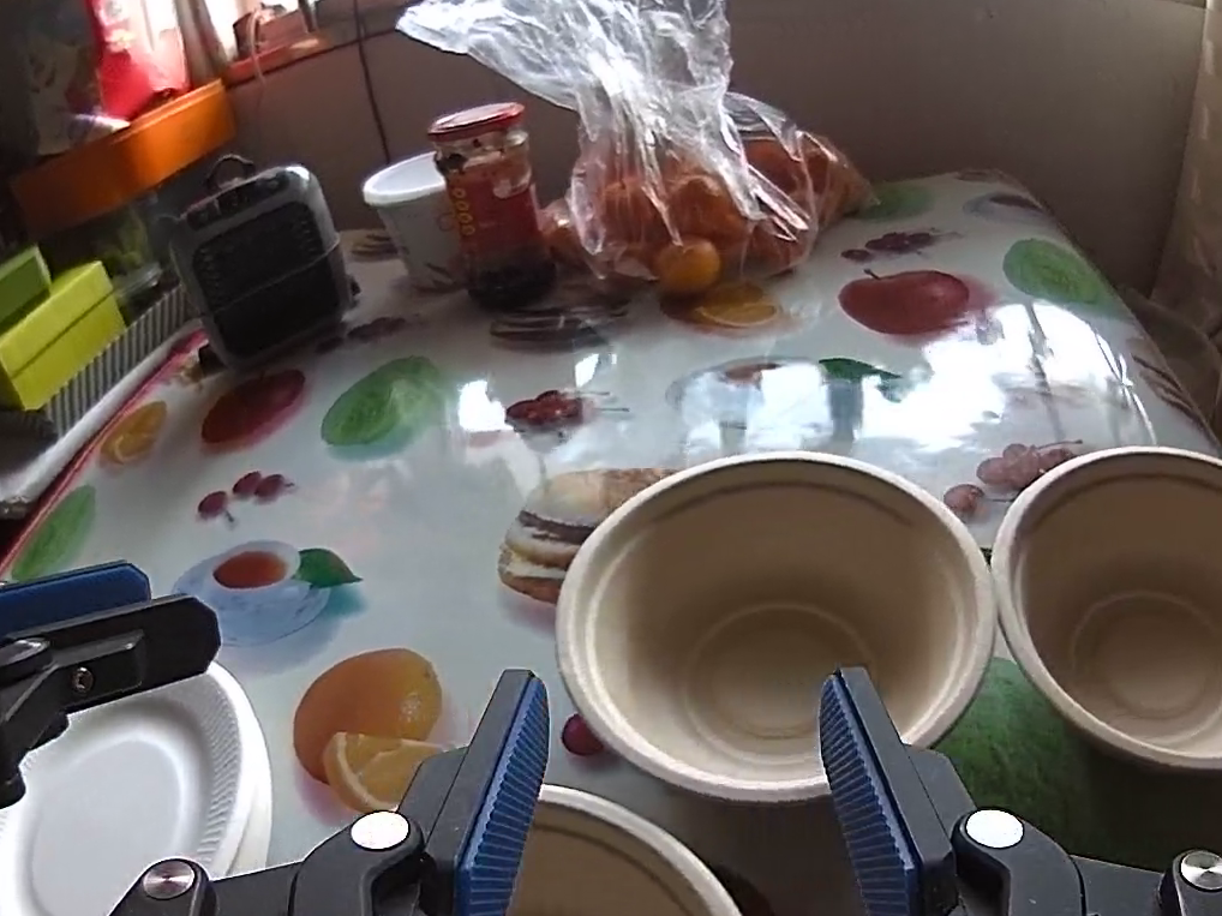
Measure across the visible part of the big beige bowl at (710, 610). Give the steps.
Real span ≈ 12.7 cm
Opposite edges: (557, 627), (993, 627)
Apparent span = 993 − 557 = 436 px
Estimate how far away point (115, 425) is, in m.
0.475
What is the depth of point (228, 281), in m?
0.431
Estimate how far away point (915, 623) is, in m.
0.228
